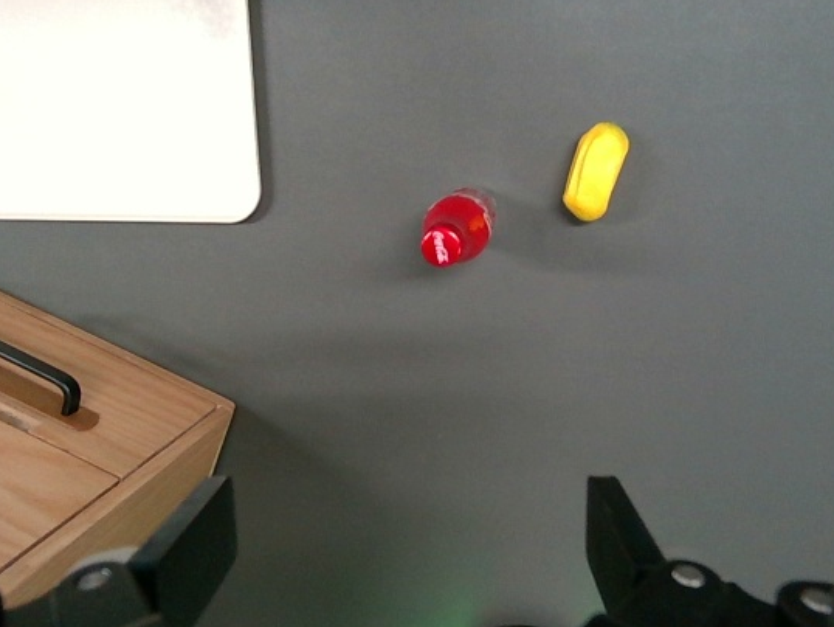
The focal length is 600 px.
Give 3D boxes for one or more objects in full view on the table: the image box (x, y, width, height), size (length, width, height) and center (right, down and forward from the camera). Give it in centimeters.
1. red bottle: [420, 188, 76, 79], [4.3, 4.1, 18.3], [3.9, -7.6, 46.3] cm

